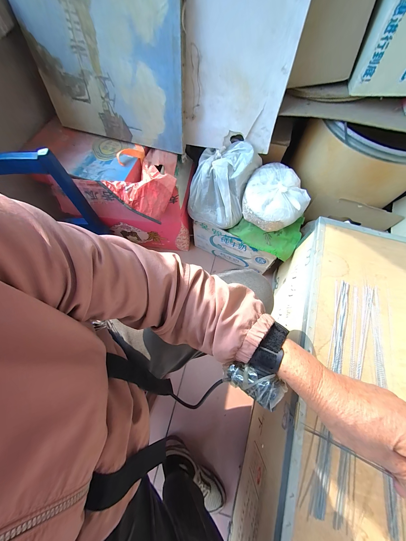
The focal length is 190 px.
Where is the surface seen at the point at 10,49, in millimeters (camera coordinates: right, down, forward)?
(-481, -553, 484)

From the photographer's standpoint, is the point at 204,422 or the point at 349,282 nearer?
the point at 349,282

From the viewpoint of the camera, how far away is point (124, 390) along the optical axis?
0.937 feet

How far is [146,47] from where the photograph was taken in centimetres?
45.3

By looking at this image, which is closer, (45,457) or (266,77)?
(45,457)

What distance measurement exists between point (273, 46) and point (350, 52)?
190 millimetres

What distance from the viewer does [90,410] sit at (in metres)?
0.20

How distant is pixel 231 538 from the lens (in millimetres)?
516

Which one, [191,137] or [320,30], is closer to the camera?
[320,30]

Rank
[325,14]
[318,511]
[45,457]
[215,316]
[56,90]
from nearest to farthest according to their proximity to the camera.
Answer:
[45,457]
[215,316]
[318,511]
[325,14]
[56,90]

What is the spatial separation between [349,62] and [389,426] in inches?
28.91

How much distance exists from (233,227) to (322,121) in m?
0.36

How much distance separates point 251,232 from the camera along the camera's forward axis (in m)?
0.65

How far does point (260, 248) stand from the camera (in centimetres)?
65.3

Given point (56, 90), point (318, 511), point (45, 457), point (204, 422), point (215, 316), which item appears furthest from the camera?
point (204, 422)

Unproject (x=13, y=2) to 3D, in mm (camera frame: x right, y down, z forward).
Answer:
(-467, -661, 477)

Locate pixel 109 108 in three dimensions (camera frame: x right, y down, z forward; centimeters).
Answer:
(-27.2, -47.5, 56.6)

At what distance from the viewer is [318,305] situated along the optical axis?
17.70 inches

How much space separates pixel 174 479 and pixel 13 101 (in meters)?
1.15

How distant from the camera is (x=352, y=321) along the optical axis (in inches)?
17.36

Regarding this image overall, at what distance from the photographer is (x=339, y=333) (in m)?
0.43

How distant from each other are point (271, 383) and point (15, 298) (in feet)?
0.89

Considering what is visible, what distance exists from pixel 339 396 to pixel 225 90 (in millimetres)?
670
